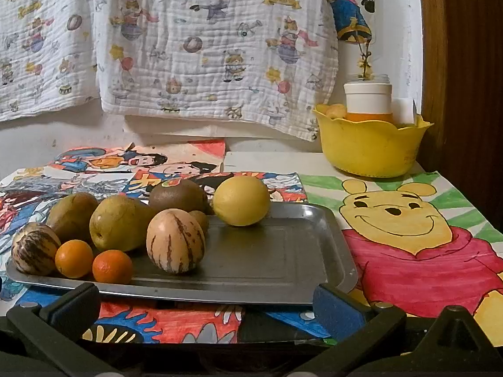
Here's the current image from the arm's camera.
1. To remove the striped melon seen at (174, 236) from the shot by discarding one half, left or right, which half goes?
Left.
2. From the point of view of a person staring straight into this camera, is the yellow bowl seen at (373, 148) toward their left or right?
Left.
